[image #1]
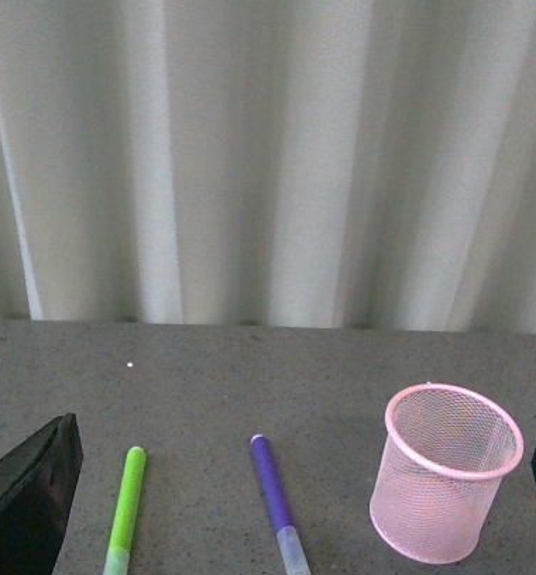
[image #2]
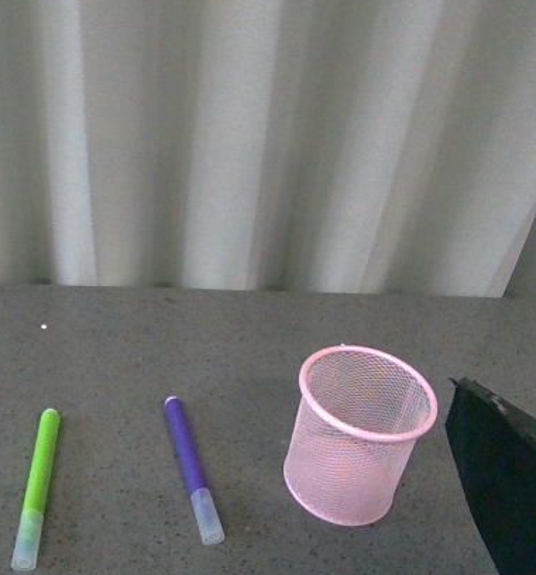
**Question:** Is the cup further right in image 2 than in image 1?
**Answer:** no

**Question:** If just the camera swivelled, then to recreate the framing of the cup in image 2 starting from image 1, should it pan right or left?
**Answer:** right

